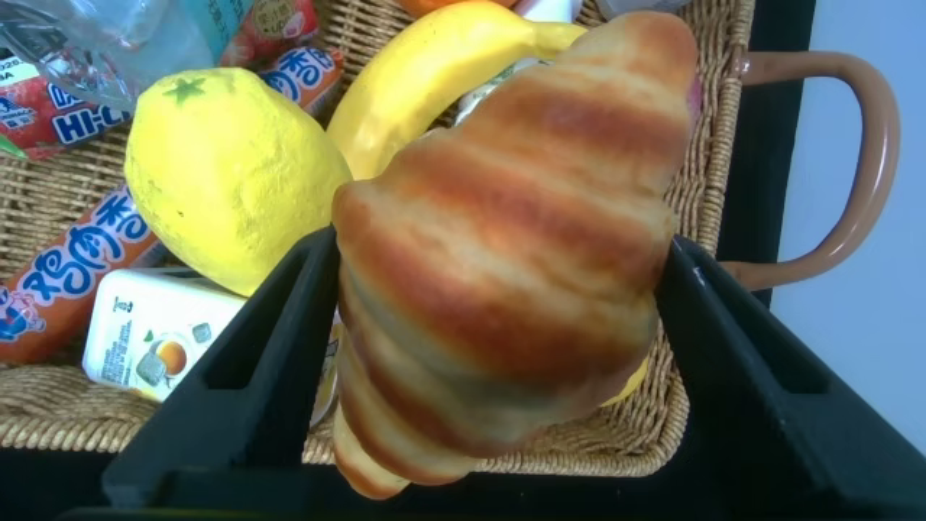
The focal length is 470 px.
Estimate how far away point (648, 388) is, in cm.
24.1
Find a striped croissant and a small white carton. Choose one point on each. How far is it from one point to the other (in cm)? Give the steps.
Striped croissant: at (505, 275), depth ~ 8.5 cm
Small white carton: at (145, 336), depth ~ 15.8 cm
Gap across the image ~ 11.7 cm
Depth gap = 15.8 - 8.5 = 7.3 cm
Distance = sqrt(gap across the image**2 + depth gap**2) = sqrt(11.7**2 + 7.3**2) = 13.8 cm
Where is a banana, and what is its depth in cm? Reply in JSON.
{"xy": [433, 65], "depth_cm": 19.4}
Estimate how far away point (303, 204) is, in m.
0.137
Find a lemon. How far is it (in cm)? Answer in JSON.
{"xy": [232, 172], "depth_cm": 12.4}
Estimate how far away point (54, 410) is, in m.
0.148
